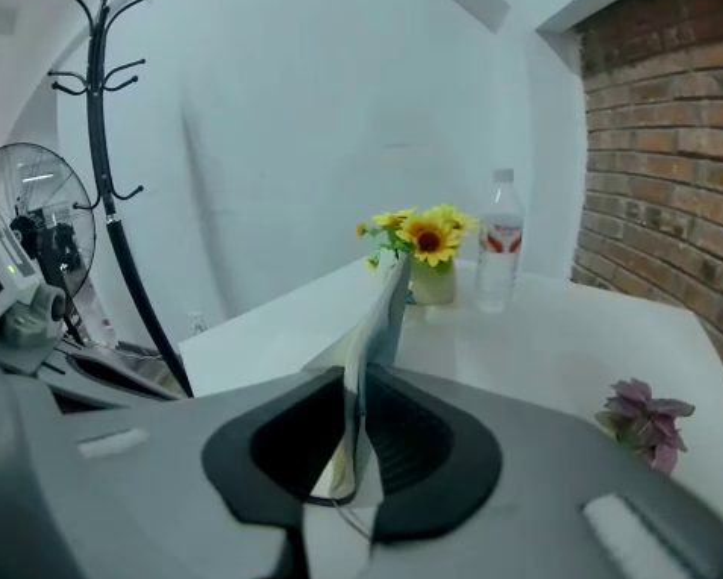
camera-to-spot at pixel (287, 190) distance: 72.5 centimetres
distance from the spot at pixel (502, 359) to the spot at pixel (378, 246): 27.7 centimetres
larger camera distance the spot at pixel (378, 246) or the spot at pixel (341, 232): The spot at pixel (341, 232)
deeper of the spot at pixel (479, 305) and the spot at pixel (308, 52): The spot at pixel (308, 52)
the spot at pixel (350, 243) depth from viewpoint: 79.6 centimetres
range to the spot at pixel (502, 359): 27.2 centimetres
